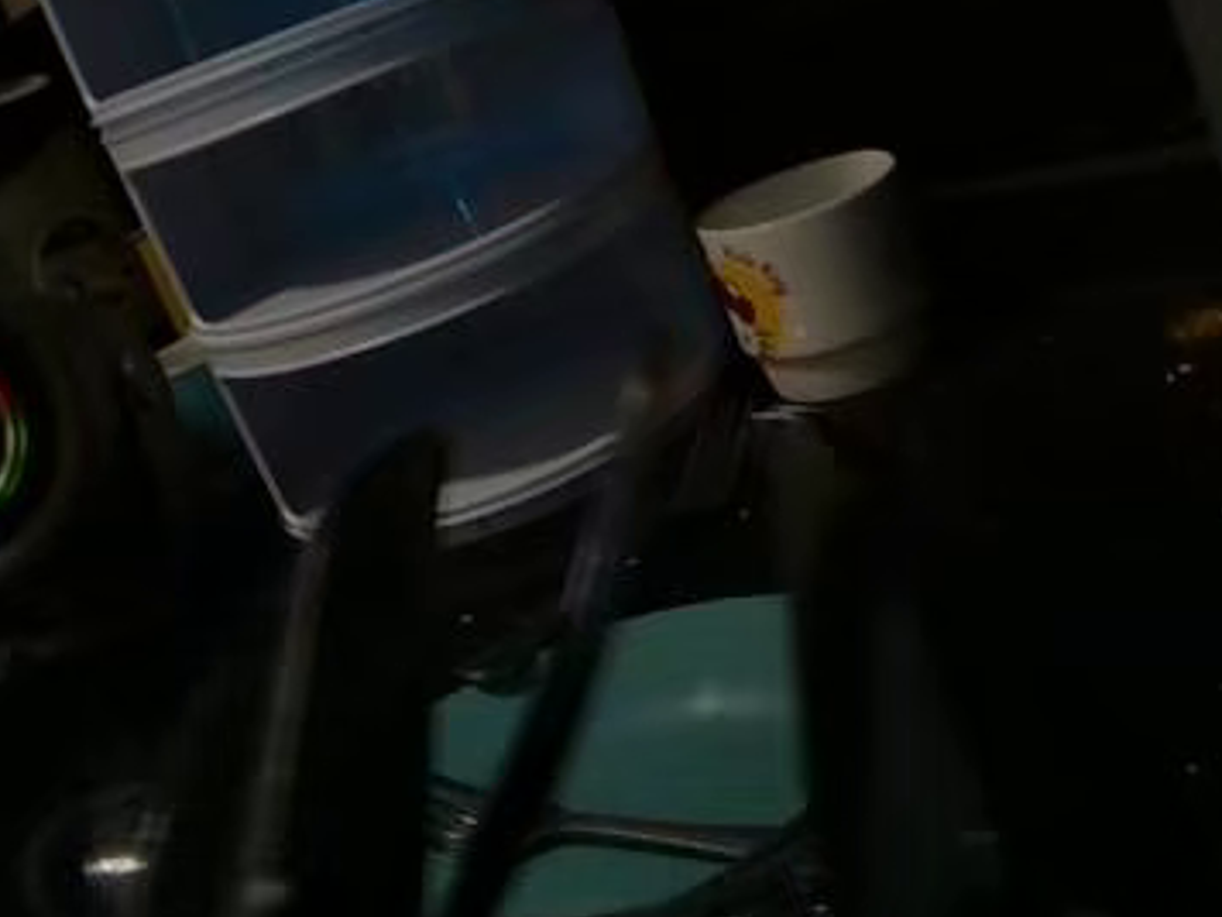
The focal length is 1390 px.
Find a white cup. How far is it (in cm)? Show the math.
Position in the image: (815, 255)
Endpoints: (728, 312), (913, 251)
Apparent span = sqrt((913 - 728)^2 + (312 - 251)^2) = 195 px
Physical span: about 7.8 cm
Distance = focal length * physical span / apparent span = 1390 * 7.8 / 195 = 55.6 cm
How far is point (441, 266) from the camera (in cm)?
55.2
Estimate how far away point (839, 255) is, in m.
0.543
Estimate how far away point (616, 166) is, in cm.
58.7
